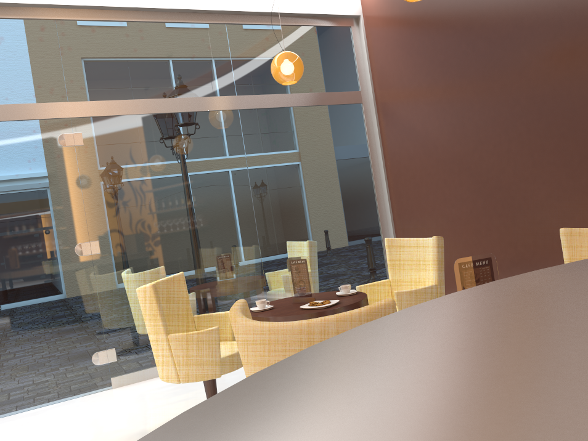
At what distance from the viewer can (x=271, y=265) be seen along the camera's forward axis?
5746 millimetres

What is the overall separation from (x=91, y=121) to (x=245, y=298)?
2.27 metres

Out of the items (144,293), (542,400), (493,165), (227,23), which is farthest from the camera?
(227,23)

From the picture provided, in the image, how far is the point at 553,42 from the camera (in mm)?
4139

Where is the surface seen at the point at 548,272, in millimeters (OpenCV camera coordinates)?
(547, 112, 1174)

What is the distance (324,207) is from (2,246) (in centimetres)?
317

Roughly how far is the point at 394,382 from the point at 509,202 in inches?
179

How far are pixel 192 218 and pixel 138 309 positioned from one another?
3.32ft

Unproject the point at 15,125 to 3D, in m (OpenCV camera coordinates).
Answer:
(-2.42, -0.82, 4.77)

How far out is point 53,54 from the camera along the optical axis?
16.2 feet

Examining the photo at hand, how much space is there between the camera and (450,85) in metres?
5.24

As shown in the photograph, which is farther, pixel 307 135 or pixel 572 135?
pixel 307 135

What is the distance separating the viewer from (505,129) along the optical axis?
4.70 m

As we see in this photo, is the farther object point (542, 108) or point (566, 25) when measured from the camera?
point (542, 108)

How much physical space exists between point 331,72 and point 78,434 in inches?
174

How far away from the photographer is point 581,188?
13.4ft

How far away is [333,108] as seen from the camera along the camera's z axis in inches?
244

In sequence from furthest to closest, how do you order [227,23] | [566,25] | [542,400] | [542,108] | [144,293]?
1. [227,23]
2. [542,108]
3. [566,25]
4. [144,293]
5. [542,400]

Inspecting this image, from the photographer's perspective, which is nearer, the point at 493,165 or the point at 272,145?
the point at 493,165

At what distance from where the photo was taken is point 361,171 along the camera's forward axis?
6.31m

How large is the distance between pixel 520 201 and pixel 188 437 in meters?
4.62

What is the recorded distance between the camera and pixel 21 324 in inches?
185

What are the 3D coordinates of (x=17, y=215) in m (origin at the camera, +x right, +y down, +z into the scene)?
(-2.39, -0.04, 4.73)
